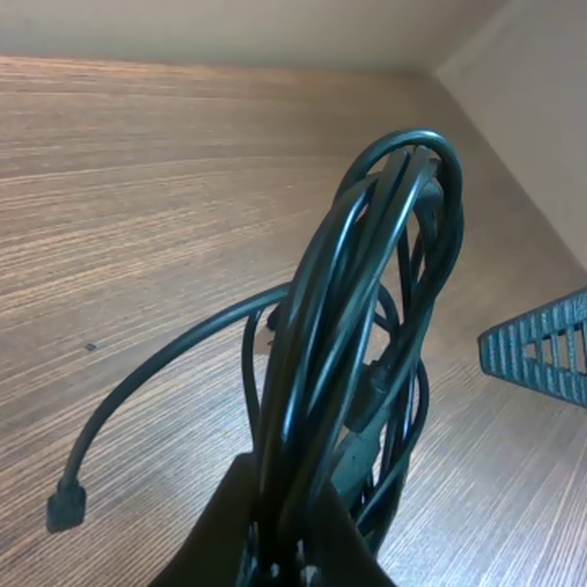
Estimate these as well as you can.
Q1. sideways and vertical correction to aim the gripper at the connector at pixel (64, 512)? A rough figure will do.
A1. 9 cm left, then 11 cm down.

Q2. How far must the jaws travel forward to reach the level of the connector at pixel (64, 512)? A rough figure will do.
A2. About 9 cm.

